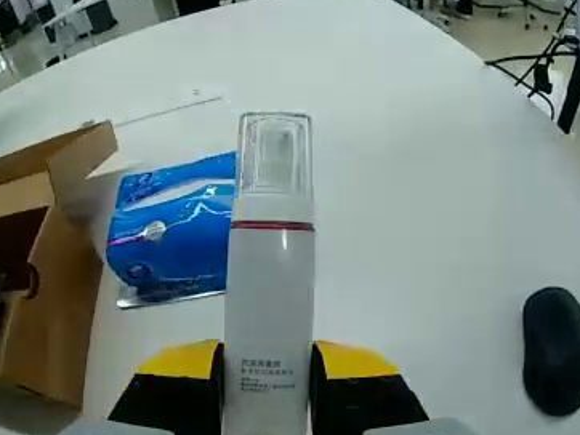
Comparing the surface at (361, 197) and the surface at (120, 264), the more distant object is the surface at (361, 197).
Along the camera's viewing axis, the surface at (156, 202) is 9.9 in out.
The distance from the camera to the surface at (58, 146) is 13.7 in.
The z-distance from the camera to the surface at (194, 71) is 21.6 in.
The surface at (197, 307) has a depth from the camera of 10.1 in.
